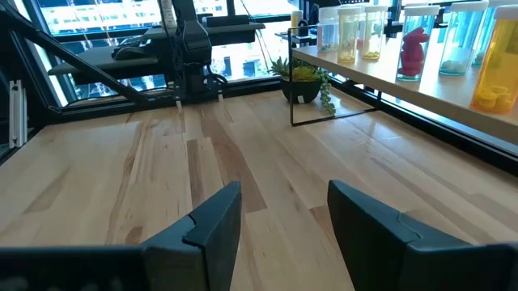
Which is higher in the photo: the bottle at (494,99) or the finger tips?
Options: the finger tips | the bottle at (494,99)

the bottle at (494,99)

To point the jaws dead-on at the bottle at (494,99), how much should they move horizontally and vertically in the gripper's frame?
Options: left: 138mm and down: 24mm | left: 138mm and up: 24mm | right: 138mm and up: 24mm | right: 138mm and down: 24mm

right: 138mm and up: 24mm

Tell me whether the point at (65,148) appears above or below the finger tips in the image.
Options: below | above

above

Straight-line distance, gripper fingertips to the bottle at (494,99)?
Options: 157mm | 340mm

157mm

